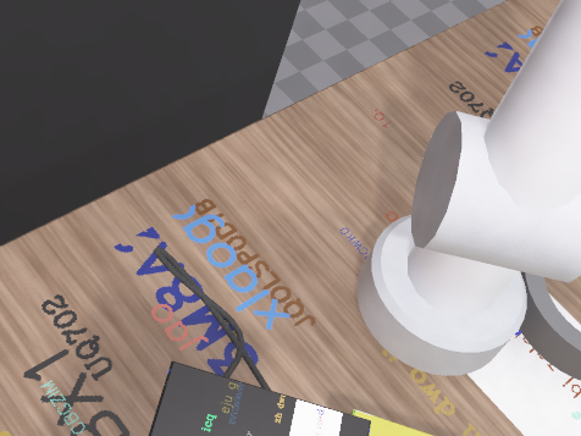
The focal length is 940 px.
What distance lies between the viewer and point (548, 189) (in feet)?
1.362

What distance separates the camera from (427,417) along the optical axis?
1.642ft

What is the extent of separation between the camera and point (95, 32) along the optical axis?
84.8cm

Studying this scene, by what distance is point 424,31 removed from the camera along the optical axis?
5.741 ft

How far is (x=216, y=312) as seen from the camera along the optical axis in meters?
0.502

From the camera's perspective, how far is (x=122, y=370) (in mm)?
473

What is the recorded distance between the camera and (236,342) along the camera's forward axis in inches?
19.46

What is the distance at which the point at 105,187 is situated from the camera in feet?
3.516

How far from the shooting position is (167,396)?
28.6cm

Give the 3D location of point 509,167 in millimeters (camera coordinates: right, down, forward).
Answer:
(97, -22, 415)
